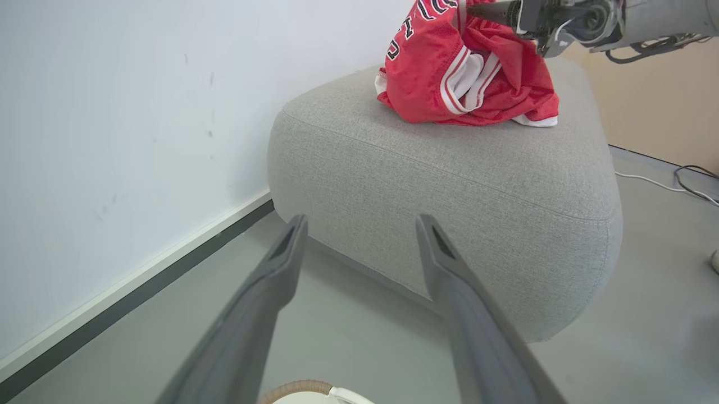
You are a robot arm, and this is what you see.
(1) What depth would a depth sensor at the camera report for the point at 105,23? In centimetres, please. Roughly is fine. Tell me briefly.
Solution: The point at 105,23 sits about 31 cm away.
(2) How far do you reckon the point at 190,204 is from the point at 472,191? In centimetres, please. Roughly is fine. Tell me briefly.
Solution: My estimate is 48 cm.
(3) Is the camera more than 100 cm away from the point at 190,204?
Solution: no
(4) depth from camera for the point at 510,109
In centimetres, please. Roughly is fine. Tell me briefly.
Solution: About 36 cm from the camera.
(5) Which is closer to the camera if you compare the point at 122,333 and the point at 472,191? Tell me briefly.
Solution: The point at 472,191, I think.
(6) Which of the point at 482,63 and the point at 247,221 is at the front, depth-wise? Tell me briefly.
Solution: The point at 482,63, it seems.
